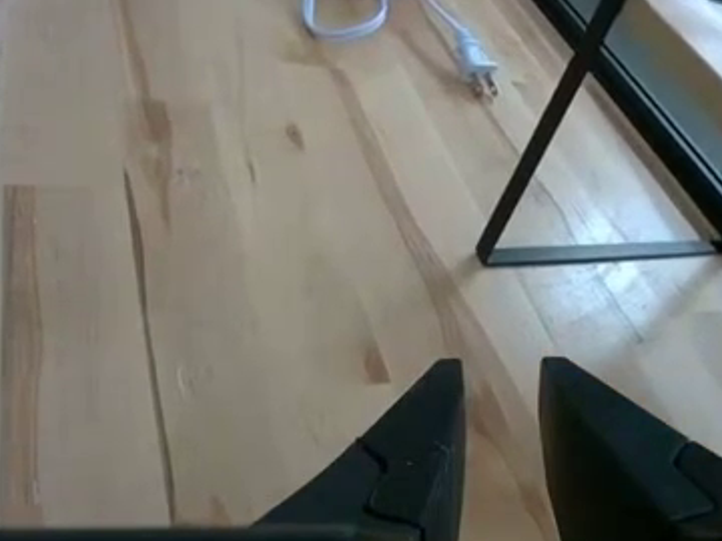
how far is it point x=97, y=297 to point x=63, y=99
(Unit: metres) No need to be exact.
approximately 0.12 m
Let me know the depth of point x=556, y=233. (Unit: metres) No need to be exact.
approximately 0.36 m
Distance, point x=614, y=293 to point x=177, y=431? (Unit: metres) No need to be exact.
approximately 0.23 m
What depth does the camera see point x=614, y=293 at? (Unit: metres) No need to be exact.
approximately 0.34 m
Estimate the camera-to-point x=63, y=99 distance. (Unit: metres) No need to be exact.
approximately 0.32 m
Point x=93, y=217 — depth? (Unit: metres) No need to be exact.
approximately 0.28 m
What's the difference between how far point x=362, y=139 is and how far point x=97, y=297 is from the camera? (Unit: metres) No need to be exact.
approximately 0.11 m
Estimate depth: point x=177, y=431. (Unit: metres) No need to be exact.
approximately 0.23 m
